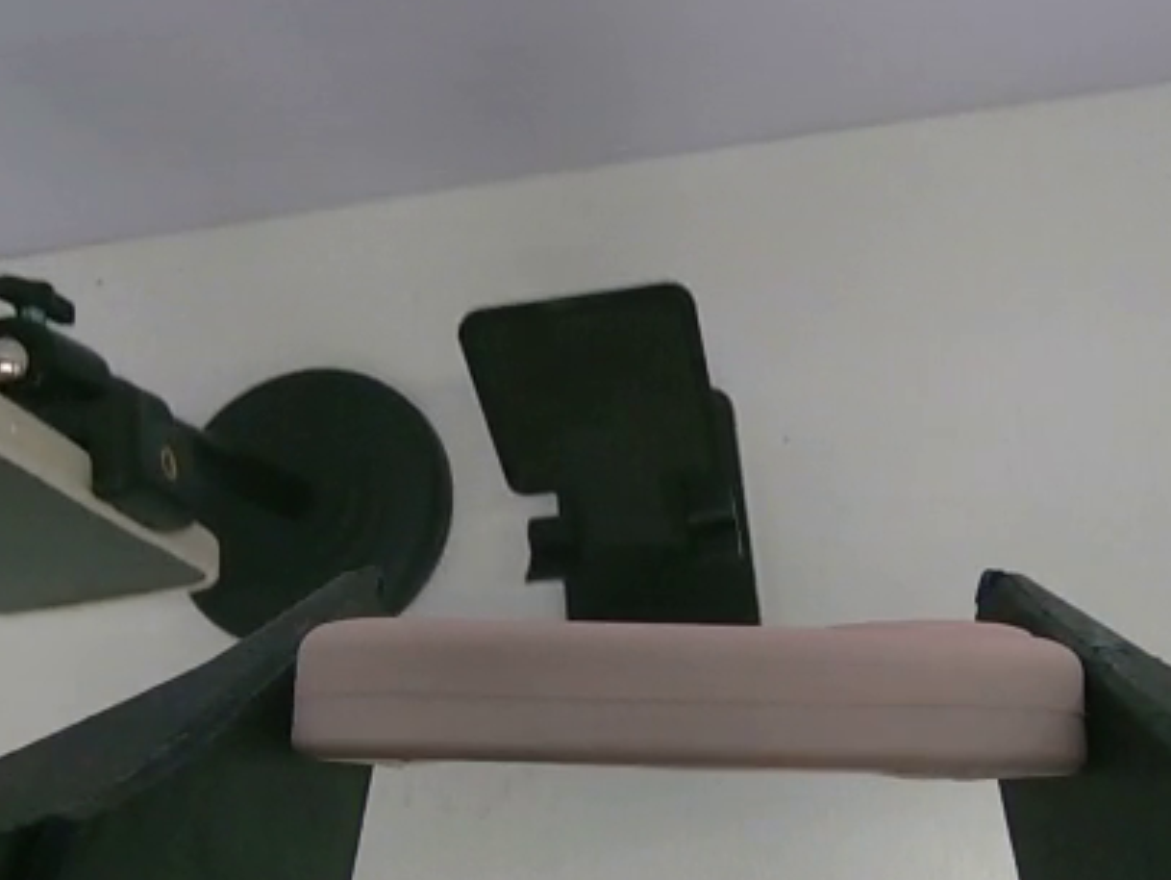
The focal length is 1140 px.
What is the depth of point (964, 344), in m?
0.43
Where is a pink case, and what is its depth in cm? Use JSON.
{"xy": [866, 696], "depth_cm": 10.2}
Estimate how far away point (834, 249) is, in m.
0.45
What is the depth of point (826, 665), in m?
0.10
